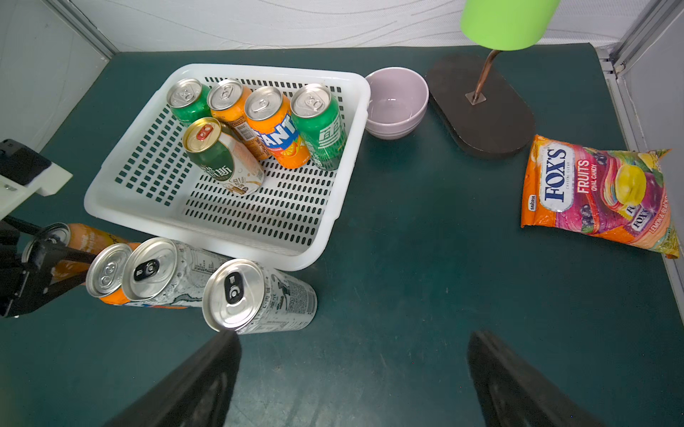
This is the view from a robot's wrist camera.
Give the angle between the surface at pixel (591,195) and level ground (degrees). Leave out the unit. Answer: 9
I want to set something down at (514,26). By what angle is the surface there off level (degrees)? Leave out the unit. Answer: 73
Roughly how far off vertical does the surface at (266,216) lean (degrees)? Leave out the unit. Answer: 88
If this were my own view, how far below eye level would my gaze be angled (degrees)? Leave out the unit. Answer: 63
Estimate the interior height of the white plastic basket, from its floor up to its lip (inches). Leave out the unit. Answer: 4
